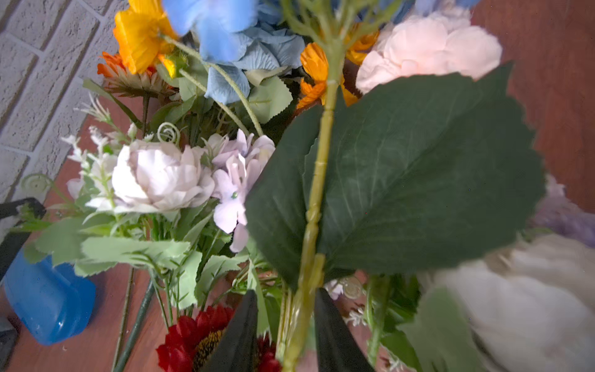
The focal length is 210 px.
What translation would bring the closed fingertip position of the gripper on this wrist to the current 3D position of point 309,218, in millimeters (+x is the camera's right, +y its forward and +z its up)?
(12, 4, 34)

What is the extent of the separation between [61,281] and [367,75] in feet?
1.227

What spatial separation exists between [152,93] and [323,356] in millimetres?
314

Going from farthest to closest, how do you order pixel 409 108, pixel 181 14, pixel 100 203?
pixel 181 14
pixel 100 203
pixel 409 108

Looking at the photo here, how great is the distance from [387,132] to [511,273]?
59 millimetres

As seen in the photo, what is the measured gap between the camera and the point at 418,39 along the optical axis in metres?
0.112

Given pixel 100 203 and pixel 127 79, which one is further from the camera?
pixel 127 79

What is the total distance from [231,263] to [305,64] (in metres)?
0.162

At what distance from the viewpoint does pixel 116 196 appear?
0.109m

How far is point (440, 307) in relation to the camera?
69 millimetres

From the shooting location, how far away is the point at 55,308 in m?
0.226

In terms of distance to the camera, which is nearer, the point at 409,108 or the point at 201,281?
the point at 409,108

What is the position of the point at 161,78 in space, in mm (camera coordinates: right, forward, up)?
(-149, 252, 116)

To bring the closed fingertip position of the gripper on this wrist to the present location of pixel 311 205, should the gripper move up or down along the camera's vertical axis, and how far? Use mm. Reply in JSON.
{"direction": "up", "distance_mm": 40}

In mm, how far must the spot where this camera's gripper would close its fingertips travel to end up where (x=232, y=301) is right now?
118

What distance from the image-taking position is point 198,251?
0.158 metres

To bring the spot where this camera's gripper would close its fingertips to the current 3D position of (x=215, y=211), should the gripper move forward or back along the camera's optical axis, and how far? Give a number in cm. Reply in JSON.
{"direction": "forward", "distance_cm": 4.0}

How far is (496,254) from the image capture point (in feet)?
0.225

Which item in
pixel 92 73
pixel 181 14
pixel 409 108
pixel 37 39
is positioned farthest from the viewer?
pixel 92 73

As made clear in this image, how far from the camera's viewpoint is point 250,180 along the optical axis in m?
0.129

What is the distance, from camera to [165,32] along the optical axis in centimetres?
17.2

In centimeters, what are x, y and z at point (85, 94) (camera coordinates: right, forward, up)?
(-40.5, 42.3, 16.5)

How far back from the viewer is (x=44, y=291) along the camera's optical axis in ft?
0.782

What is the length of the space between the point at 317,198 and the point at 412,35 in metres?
0.099

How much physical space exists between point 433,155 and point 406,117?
19 mm

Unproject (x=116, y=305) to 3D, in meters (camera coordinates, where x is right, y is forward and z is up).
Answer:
(-0.196, 0.243, -0.135)
